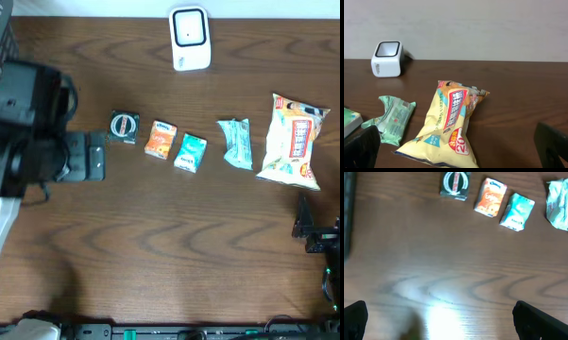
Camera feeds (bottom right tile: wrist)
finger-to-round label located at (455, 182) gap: 31.6 centimetres.
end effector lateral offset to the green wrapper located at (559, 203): Right 28.0 centimetres.
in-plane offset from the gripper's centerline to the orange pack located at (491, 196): Right 11.8 centimetres and up 4.3 centimetres.
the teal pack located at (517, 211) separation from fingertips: 33.6 centimetres.
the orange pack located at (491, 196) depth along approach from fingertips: 29.5 centimetres.
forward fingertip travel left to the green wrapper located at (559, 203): 29.8 centimetres.
